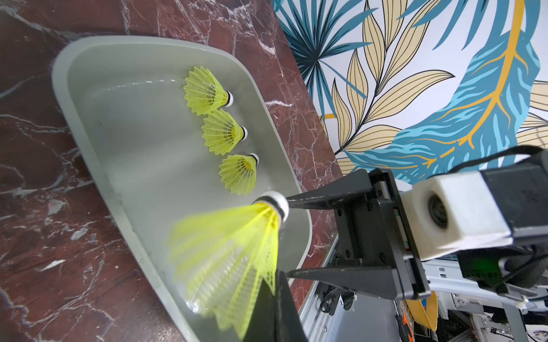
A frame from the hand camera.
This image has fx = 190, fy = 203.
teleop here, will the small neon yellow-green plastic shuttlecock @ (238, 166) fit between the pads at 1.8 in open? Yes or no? no
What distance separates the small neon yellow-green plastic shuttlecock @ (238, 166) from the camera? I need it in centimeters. 34.0 cm
